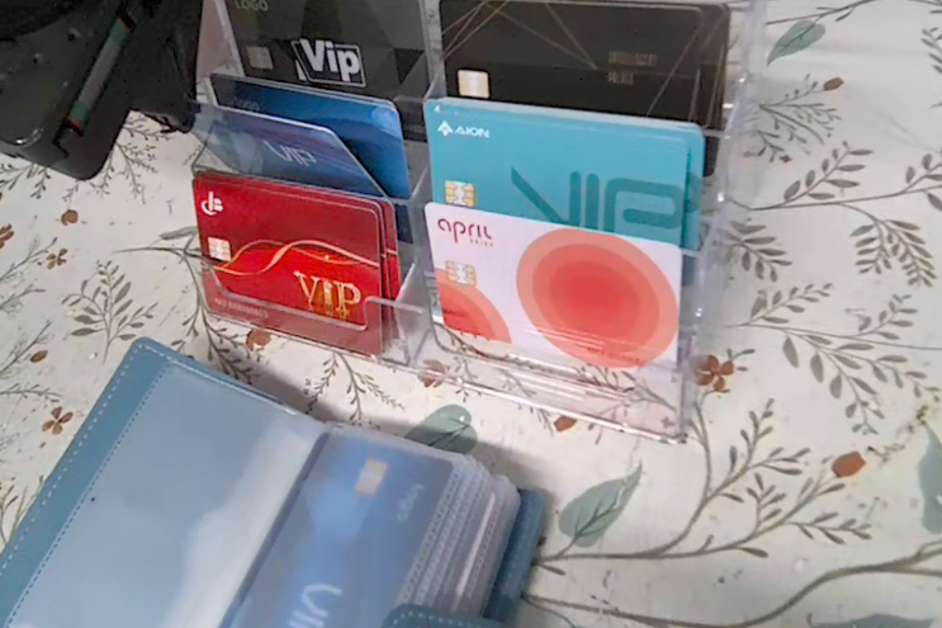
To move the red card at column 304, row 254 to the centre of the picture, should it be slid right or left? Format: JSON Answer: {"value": "right"}
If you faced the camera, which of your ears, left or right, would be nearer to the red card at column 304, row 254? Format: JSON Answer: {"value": "right"}
